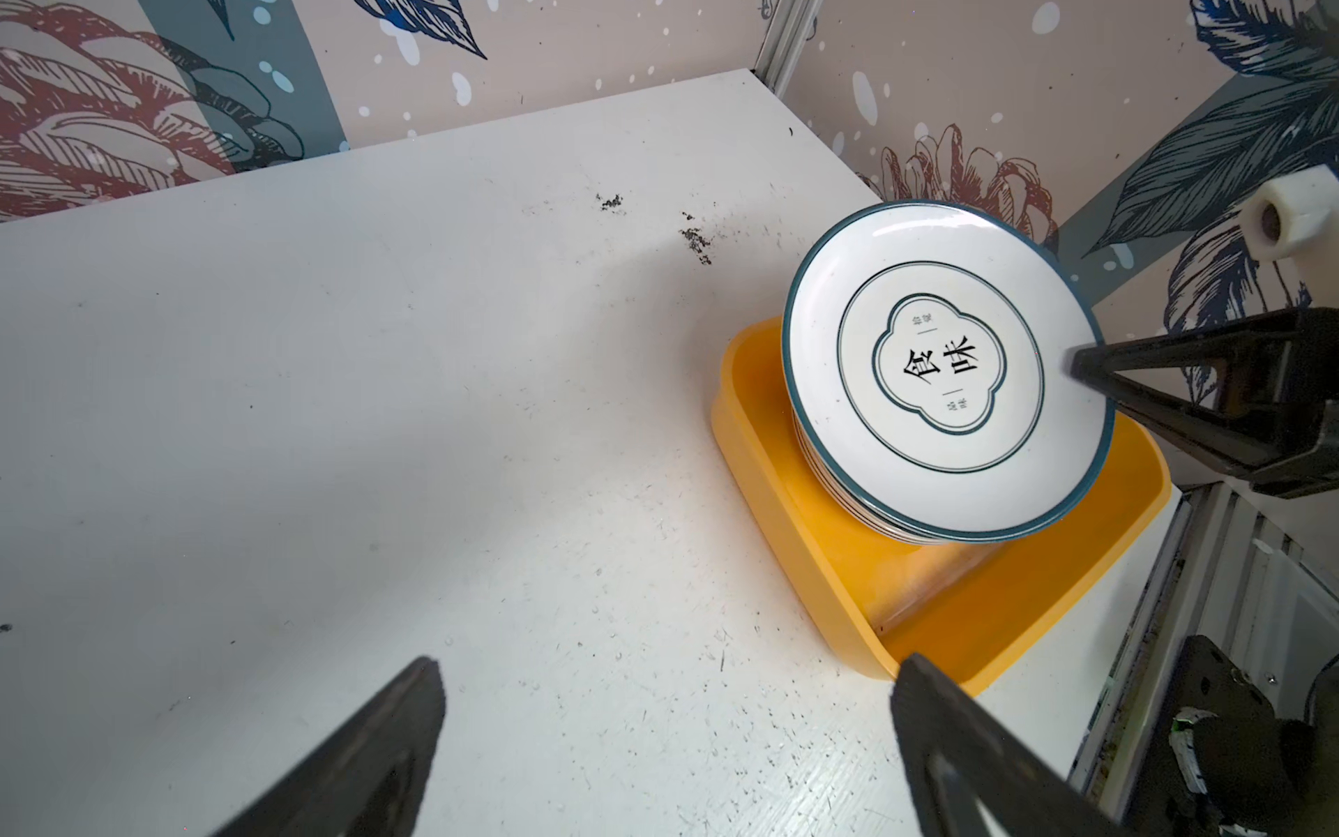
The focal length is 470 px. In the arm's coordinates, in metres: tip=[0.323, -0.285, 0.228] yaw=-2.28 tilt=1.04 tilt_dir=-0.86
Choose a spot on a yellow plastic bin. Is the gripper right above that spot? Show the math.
Yellow plastic bin: at (858, 573)
Where the gripper would land: (571, 707)
Gap right in the picture ≈ 0.203 m
Gap up in the picture ≈ 0.080 m
Picture right, in the arm's axes = (cos(yaw), sin(yaw)) = (cos(-2.28), sin(-2.28)) = (-0.651, -0.759)
Picture up, in the arm's axes = (-sin(yaw), cos(yaw)) = (0.759, -0.651)
Move = gap right * picture right + gap up * picture up = 0.203 * (-0.651, -0.759) + 0.080 * (0.759, -0.651) = (-0.071, -0.206) m
New position = tip + move = (0.323, -0.285) + (-0.071, -0.206) = (0.252, -0.491) m
Length of the move = sqrt((-0.071)^2 + (-0.206)^2) = 0.218 m
Lined up (within 0.02 m)? 0.218 >= 0.02, so no
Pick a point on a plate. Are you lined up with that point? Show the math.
Plate: at (955, 434)
Where the gripper would land: (571, 707)
Gap right in the picture ≈ 0.180 m
Gap up in the picture ≈ 0.114 m
Picture right, in the arm's axes = (cos(yaw), sin(yaw)) = (cos(-2.28), sin(-2.28)) = (-0.651, -0.759)
Picture up, in the arm's axes = (-sin(yaw), cos(yaw)) = (0.759, -0.651)
Move = gap right * picture right + gap up * picture up = 0.180 * (-0.651, -0.759) + 0.114 * (0.759, -0.651) = (-0.031, -0.211) m
New position = tip + move = (0.323, -0.285) + (-0.031, -0.211) = (0.292, -0.496) m
Length of the move = sqrt((-0.031)^2 + (-0.211)^2) = 0.213 m
Lined up (within 0.02 m)? 0.213 >= 0.02, so no
